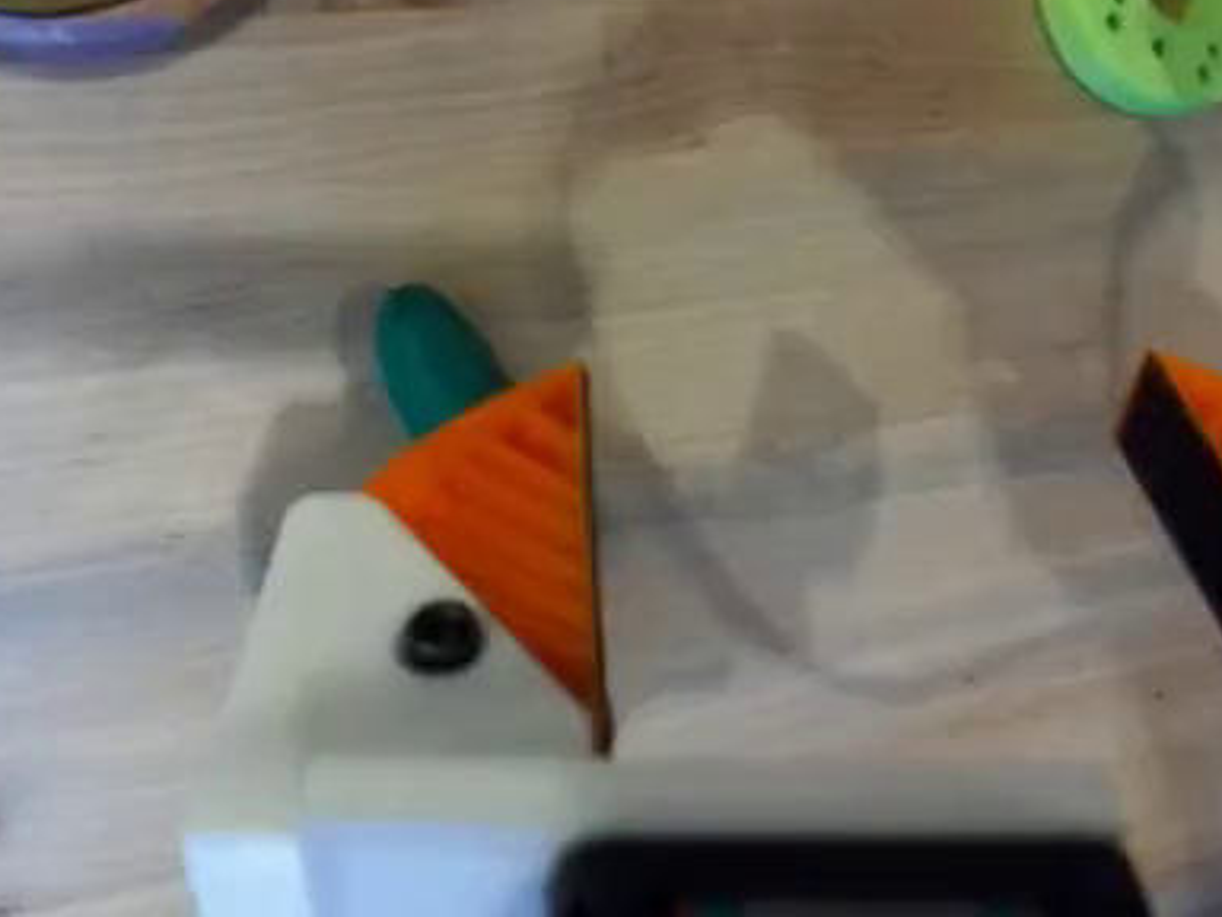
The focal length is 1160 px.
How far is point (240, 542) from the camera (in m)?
0.312
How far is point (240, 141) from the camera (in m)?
0.312
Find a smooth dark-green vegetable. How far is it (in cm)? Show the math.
Location: (428, 361)
Edge pixels: (378, 379), (471, 323)
Size in pixels = √((471 − 378)² + (379 − 323)²) = 109 px
Actual size ≈ 2.8 cm
Distance = focal length × actual size ÷ size in pixels = 1160 × 2.8 ÷ 109 = 29.8 cm
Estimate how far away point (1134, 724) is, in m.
0.393
